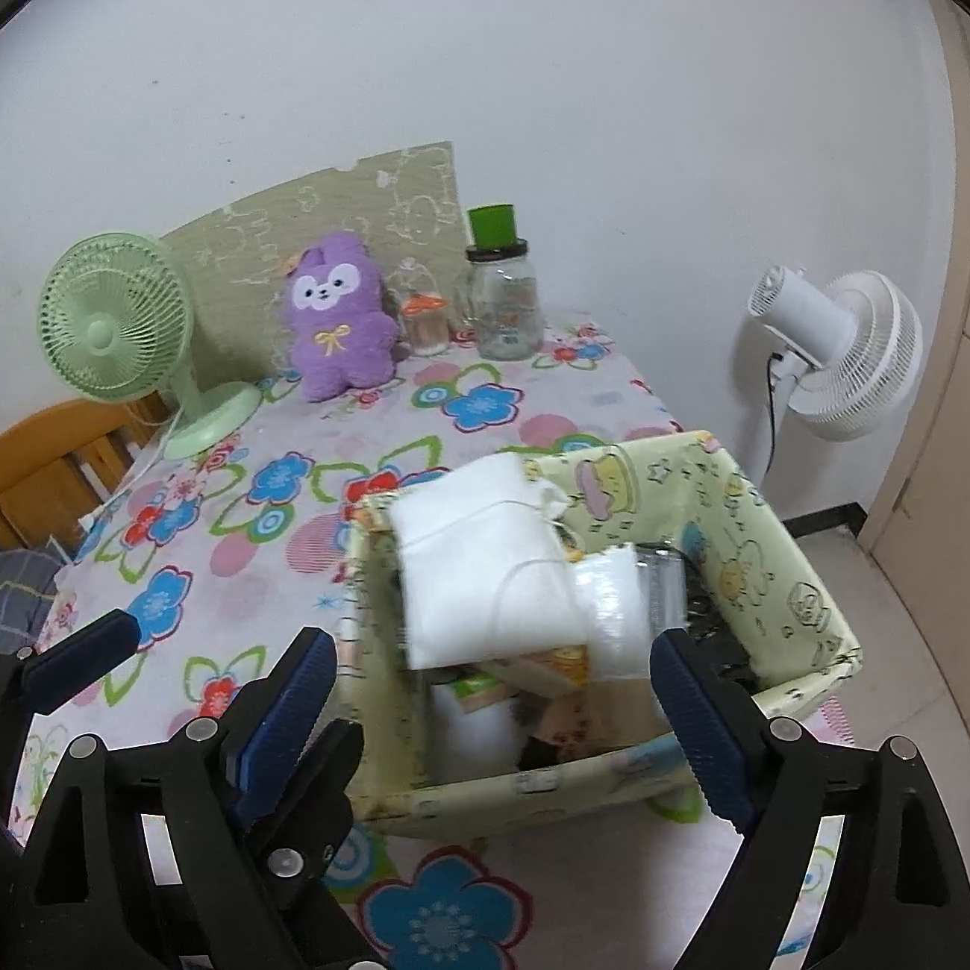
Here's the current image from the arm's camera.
Which arrow key, left or right, moves a cursor on this image from the green lid toward the purple plush toy?
A) left
B) right
A
Suppose this photo were printed on window glass so it reads correctly from indoors. Seen from indoors, is the green desk fan to the left or right of the green lid?
A) right
B) left
B
Suppose a light puff of air blows the green desk fan slightly toward the camera's right. Do the green desk fan and the purple plush toy end up closer together or further apart?
A) closer together
B) further apart
A
